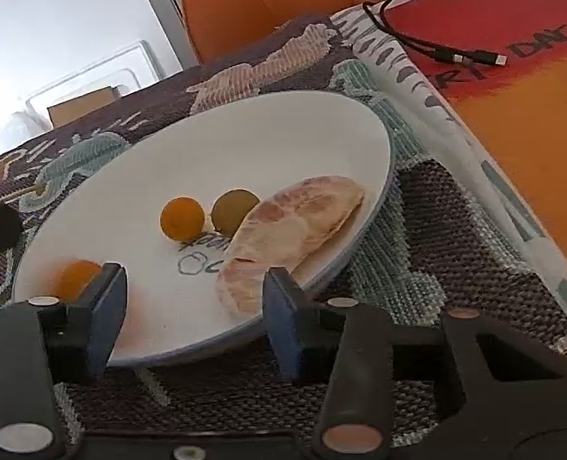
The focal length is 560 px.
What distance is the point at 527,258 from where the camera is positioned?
0.657ft

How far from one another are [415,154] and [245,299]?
11.6 cm

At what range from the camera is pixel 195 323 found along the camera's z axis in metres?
0.251

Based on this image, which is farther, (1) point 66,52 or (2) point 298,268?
(1) point 66,52

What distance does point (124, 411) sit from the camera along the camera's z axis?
223mm

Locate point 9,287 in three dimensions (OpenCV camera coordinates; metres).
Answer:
(-0.182, 0.044, 0.346)

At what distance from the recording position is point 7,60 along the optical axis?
164.7 centimetres

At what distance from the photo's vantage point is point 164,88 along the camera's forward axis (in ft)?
1.763

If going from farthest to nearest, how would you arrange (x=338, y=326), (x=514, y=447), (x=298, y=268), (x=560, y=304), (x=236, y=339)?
(x=298, y=268) → (x=236, y=339) → (x=560, y=304) → (x=338, y=326) → (x=514, y=447)

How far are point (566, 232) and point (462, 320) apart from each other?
164 millimetres

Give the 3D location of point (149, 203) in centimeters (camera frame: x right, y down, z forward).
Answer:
(-8.1, -1.6, 33.5)

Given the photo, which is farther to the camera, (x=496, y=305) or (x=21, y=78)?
(x=21, y=78)

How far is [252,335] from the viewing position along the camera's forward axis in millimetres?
207

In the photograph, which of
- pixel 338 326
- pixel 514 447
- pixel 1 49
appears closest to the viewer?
pixel 514 447

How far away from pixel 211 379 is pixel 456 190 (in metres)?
0.134

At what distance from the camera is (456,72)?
1.199 feet

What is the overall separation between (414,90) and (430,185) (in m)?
0.099

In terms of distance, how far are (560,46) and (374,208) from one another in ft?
0.758

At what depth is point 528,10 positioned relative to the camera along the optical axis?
400mm

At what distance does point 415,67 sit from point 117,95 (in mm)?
1546

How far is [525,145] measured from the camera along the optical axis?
28.1 centimetres

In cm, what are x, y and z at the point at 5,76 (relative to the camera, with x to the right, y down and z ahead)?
(-93.4, -50.8, 167.6)

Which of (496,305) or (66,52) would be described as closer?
(496,305)
